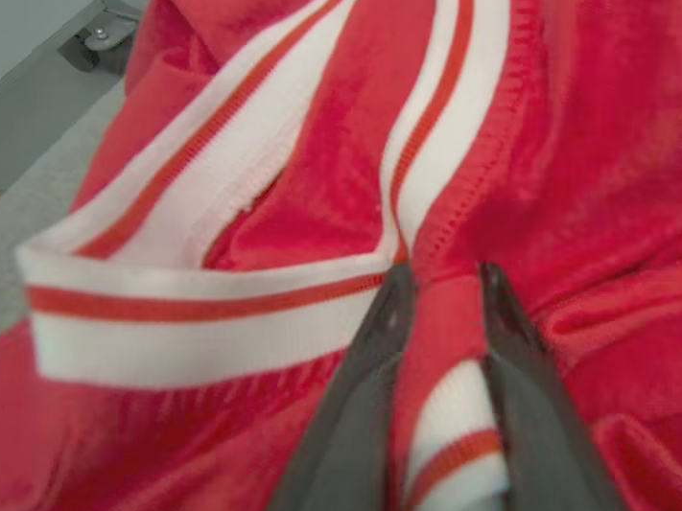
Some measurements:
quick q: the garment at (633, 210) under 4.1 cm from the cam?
nope

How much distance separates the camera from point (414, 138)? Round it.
11 cm

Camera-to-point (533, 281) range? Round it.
10 cm

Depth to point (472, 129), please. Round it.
10 cm

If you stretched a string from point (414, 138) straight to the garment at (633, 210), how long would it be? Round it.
5 cm

